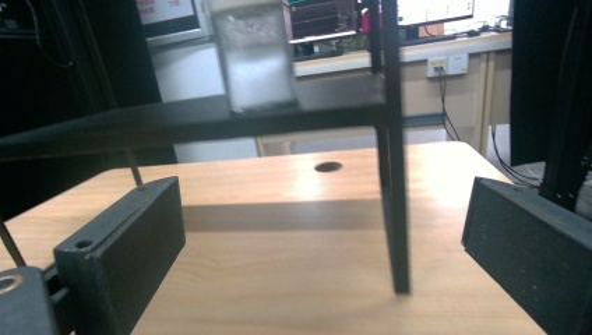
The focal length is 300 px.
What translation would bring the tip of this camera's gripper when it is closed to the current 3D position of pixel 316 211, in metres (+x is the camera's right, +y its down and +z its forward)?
(0.021, 0.051, 0.306)

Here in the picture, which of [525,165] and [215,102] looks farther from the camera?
[525,165]

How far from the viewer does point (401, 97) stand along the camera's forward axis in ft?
0.621

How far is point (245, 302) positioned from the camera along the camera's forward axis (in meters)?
0.276

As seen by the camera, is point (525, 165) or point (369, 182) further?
point (525, 165)

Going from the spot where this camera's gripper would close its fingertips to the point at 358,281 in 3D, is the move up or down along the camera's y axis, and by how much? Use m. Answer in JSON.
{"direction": "down", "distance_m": 0.097}

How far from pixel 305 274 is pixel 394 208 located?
0.419ft

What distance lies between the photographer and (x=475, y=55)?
4.665 feet

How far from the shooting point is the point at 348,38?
6.000ft

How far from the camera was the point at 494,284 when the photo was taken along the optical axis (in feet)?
0.838

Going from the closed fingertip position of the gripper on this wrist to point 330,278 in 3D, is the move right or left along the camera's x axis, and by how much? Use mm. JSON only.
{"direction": "right", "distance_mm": 25}

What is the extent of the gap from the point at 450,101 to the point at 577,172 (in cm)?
58.7

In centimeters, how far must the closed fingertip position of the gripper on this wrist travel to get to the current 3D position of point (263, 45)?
16.4

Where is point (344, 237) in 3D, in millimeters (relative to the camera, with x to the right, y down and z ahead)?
(57, 80, 350)

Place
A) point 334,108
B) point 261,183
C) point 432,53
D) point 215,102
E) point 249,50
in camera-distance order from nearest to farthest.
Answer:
1. point 334,108
2. point 249,50
3. point 215,102
4. point 261,183
5. point 432,53

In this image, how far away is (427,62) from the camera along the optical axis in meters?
1.466

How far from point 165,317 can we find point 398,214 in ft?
0.729

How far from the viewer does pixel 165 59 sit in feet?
5.526

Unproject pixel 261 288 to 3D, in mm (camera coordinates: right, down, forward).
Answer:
(-32, 115, 291)

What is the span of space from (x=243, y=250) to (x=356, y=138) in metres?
1.375

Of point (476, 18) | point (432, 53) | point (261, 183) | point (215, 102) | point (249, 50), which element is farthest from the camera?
point (476, 18)

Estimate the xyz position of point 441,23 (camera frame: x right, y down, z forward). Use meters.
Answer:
(0.825, -0.816, 1.687)

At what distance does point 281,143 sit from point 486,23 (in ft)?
4.255

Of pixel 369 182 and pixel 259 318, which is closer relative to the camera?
pixel 259 318

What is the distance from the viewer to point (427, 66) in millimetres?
1474

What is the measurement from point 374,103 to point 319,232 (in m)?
0.207

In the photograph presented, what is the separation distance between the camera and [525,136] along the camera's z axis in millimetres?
1292
